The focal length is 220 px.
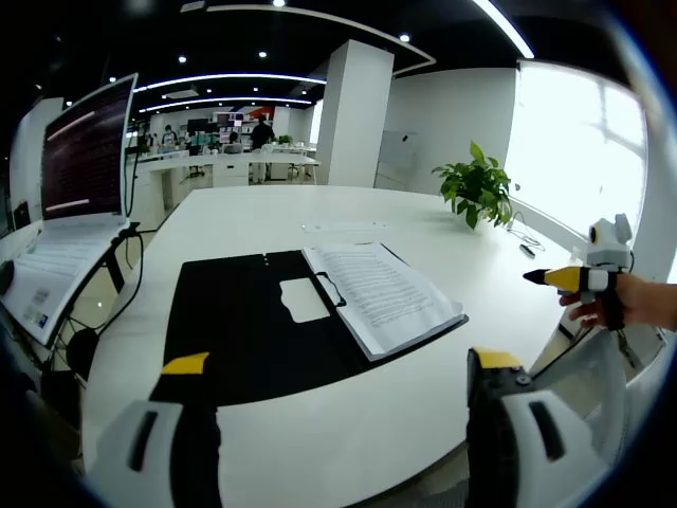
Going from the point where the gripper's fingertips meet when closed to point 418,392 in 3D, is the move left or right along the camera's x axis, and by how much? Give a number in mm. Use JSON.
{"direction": "right", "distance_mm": 94}

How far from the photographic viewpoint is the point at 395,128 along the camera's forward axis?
3.383 meters

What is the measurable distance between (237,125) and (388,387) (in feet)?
17.702

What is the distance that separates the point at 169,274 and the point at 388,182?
12.391 ft

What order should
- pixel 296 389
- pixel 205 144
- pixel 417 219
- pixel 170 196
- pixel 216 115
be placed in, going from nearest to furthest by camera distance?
pixel 296 389 → pixel 417 219 → pixel 170 196 → pixel 216 115 → pixel 205 144

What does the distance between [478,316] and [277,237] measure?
1.632ft

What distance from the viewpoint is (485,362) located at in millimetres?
71

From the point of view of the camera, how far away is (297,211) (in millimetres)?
746

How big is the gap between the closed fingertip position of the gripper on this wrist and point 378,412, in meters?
0.153

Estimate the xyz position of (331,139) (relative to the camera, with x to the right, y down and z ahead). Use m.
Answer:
(-0.122, -1.515, 2.659)

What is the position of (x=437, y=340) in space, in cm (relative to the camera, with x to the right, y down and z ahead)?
(15.3, 13.6, 31.1)

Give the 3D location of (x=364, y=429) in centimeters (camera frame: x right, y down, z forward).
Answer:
(2.5, 18.7, 18.3)

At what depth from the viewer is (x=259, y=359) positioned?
0.245 meters

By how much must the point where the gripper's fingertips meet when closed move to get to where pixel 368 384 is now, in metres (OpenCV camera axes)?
(0.030, 0.100, 0.121)

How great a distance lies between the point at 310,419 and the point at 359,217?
2.184 feet

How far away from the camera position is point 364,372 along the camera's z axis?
0.829 ft

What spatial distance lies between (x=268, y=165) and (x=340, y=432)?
16.656 feet

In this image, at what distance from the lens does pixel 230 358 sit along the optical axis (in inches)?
9.27

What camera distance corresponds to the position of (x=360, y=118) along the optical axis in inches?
101.78

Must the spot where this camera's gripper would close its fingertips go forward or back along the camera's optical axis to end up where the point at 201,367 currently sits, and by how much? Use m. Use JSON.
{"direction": "back", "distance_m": 0.038}

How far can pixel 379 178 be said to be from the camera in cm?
392.5

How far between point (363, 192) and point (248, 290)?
943 mm

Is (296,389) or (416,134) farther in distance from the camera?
(416,134)

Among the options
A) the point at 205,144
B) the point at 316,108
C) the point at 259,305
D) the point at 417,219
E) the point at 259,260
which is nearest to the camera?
the point at 259,305

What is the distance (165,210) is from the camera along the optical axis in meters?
2.406

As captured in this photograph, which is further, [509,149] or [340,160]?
[340,160]

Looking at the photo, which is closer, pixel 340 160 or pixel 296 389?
pixel 296 389
